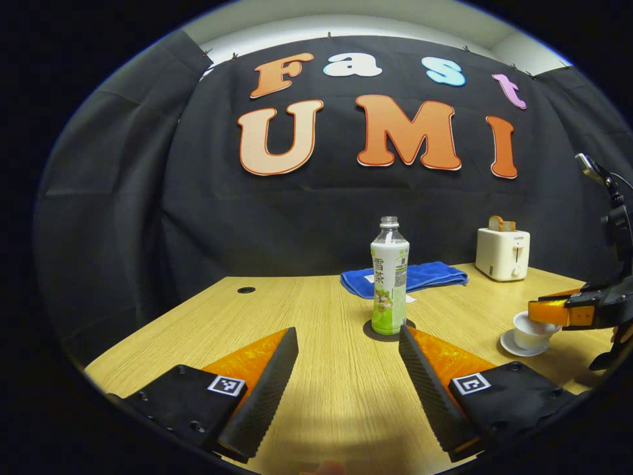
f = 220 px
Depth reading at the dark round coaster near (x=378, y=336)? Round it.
33 cm
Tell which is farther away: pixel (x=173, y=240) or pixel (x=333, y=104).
pixel (x=173, y=240)
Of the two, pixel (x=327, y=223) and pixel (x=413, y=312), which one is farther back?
pixel (x=327, y=223)
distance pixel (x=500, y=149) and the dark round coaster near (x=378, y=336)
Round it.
95 cm
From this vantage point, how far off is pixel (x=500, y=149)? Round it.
56 cm
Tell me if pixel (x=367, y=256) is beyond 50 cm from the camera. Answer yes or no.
yes
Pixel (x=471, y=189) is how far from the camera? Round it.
61 cm
